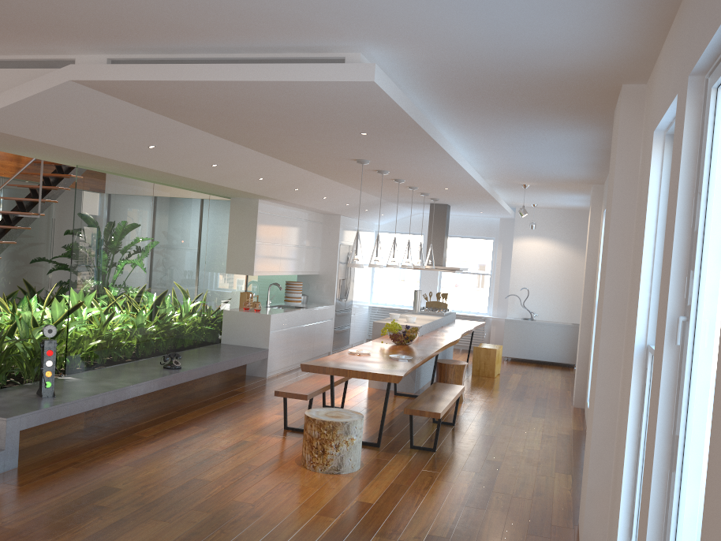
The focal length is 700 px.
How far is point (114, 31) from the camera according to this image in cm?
361

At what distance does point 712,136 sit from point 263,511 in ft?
11.1

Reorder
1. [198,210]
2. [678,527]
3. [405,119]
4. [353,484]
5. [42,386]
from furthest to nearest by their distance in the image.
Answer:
1. [198,210]
2. [42,386]
3. [353,484]
4. [405,119]
5. [678,527]

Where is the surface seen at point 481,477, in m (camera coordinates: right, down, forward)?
(0.94, 1.61, 5.41)

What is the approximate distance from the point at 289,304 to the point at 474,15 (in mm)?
8028

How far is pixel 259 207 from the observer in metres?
8.97

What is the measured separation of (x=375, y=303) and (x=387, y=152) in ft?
26.8

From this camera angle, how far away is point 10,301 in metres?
7.93

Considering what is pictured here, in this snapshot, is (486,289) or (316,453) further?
(486,289)

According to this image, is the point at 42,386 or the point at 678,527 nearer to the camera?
the point at 678,527

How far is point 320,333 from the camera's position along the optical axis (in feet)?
35.3

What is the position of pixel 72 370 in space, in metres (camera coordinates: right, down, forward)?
(-2.63, 0.91, 6.40)

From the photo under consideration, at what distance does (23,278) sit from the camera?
8452 millimetres

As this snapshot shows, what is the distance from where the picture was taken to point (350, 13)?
307 cm

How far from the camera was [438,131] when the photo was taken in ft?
17.0

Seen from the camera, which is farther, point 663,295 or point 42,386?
point 42,386

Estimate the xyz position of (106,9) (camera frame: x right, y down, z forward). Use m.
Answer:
(-1.18, -1.21, 3.28)

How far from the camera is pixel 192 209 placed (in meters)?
8.20

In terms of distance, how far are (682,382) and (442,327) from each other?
7710mm

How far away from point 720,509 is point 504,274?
11.8 metres

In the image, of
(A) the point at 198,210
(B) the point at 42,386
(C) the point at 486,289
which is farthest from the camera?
(C) the point at 486,289

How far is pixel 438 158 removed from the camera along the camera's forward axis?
236 inches

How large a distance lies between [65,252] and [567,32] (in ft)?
24.5
